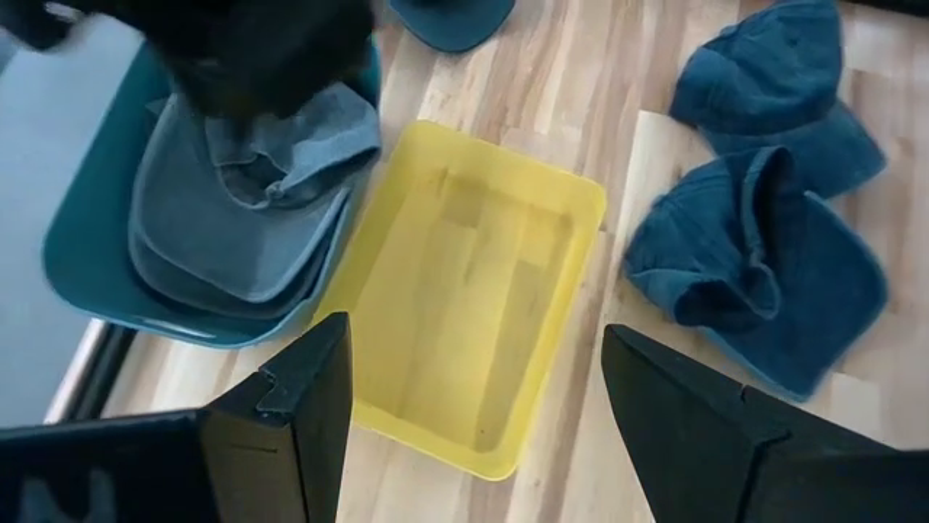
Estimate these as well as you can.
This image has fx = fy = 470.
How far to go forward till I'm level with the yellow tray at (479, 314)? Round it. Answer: 30 centimeters
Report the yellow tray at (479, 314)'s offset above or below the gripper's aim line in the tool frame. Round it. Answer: down: 14 centimeters
